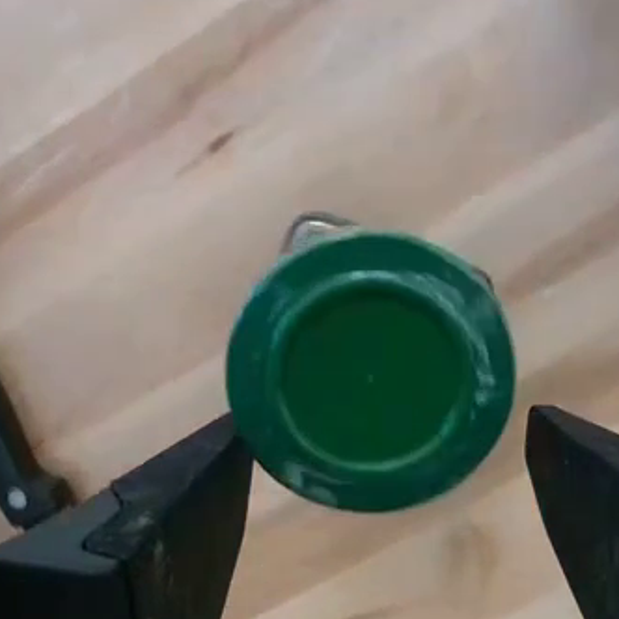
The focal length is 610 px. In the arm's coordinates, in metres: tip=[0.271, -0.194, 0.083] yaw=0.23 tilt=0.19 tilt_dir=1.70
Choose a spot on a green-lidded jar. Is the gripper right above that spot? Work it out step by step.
Green-lidded jar: at (370, 351)
Going straight down, the gripper lands at: (382, 432)
Offset right in the image ≈ -0.004 m
Offset up in the image ≈ 0.019 m
Image right, in the arm's axes = (cos(yaw), sin(yaw)) = (cos(0.23), sin(0.23)) = (0.974, 0.228)
Image up, in the arm's axes = (-sin(yaw), cos(yaw)) = (-0.228, 0.974)
Move = offset right · image right + offset up · image up = -0.004 · (0.974, 0.228) + 0.019 · (-0.228, 0.974) = (-0.008, 0.018) m
Goal = tip + move = (0.271, -0.194) + (-0.008, 0.018) = (0.263, -0.176) m
Distance to move = √((-0.008)² + 0.018²) = 0.01970 m
Lined up (within 0.02 m)? 0.01970 < 0.02, so yes
